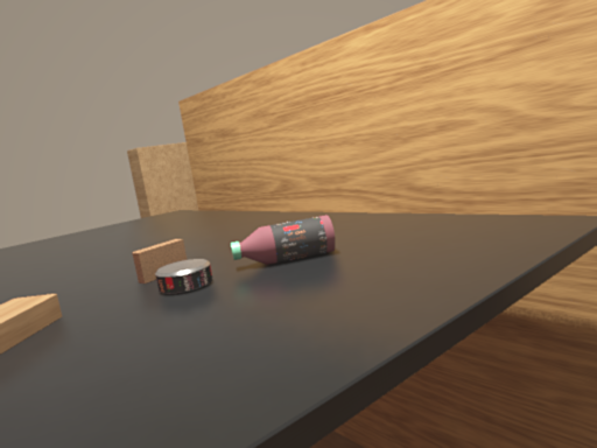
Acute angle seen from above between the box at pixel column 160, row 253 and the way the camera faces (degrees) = 38
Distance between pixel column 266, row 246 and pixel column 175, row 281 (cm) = 15.9
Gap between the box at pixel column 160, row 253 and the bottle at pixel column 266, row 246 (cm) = 11.3
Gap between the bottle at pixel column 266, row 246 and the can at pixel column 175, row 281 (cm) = 4.5
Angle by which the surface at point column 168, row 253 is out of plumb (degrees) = 0
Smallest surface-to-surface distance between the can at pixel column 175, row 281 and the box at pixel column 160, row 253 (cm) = 6.3
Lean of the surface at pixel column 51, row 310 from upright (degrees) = 0
